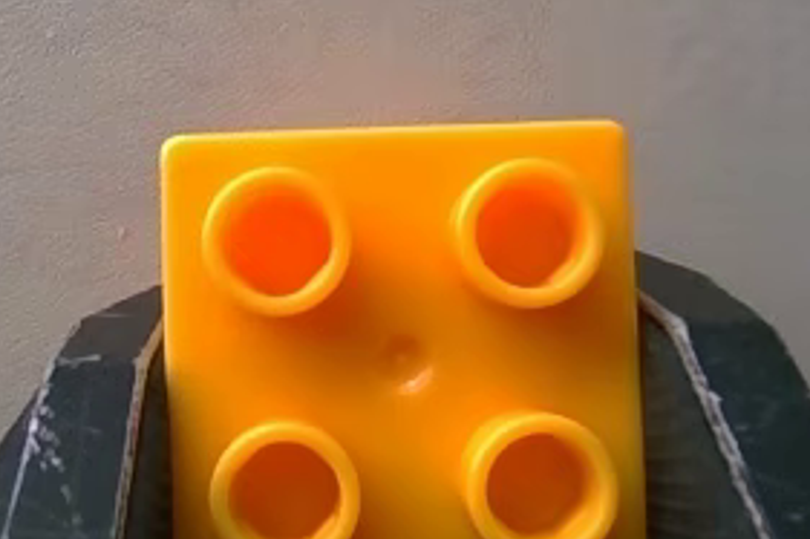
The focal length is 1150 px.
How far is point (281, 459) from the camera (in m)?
0.08
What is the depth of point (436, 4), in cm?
11.4
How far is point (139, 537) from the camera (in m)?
0.07
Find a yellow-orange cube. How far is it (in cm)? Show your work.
Position in the image: (402, 301)
Edges: (168, 373), (635, 357)
Span in pixels = √((635 - 168)² + (373 - 357)²) = 467 px
Actual span ≈ 3.4 cm
Distance from the camera = focal length · actual span / span in pixels = 1150 · 3.4 / 467 = 8.4 cm
